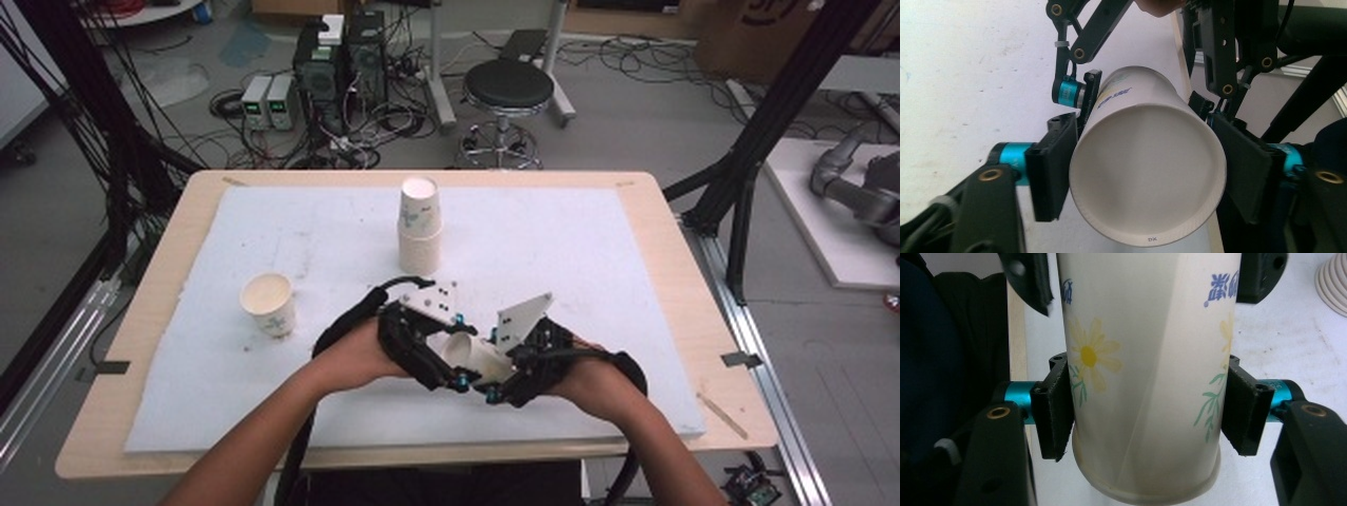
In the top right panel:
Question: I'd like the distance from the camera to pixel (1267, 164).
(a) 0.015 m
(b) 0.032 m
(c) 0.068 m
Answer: c

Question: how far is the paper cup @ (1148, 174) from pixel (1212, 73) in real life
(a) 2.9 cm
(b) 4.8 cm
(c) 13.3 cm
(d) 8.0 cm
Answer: d

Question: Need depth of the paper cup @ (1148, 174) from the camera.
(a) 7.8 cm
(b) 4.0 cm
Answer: a

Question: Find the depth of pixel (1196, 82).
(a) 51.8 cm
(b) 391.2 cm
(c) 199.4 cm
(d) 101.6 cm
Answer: d

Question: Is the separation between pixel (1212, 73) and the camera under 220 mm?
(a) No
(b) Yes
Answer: b

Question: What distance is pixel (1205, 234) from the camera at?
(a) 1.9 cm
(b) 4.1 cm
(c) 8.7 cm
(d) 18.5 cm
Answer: d

